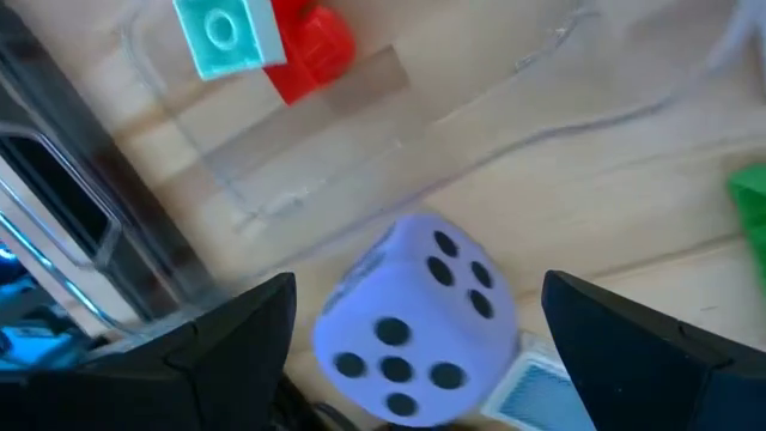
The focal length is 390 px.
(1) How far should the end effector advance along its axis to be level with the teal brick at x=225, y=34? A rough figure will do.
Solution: 8 cm
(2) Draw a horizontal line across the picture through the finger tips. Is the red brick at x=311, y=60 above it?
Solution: Yes
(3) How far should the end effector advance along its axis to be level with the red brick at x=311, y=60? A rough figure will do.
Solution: 9 cm
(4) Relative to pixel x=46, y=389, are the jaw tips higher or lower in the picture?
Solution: Higher
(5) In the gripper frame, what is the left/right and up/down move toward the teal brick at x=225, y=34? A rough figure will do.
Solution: Left: 8 cm / up: 7 cm
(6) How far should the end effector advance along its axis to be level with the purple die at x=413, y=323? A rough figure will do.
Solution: 4 cm
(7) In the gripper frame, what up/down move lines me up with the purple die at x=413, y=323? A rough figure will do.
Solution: Down: 4 cm
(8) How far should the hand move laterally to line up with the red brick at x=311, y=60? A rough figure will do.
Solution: Left: 4 cm
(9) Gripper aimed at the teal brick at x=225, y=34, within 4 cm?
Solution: No
